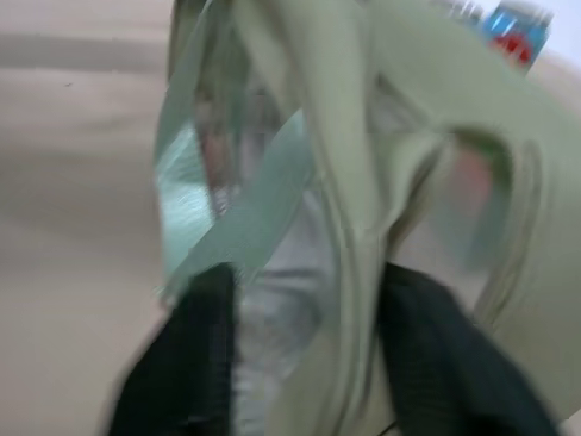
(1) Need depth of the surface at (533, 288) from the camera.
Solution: 9.2 cm.
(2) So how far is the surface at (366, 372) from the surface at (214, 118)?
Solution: 13.4 cm.
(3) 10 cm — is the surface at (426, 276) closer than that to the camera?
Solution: Yes.
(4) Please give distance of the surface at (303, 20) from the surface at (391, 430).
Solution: 9.7 cm.
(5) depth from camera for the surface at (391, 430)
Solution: 8.8 cm.
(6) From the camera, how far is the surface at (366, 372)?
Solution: 8.2 cm.
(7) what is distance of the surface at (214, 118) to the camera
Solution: 19.0 cm.
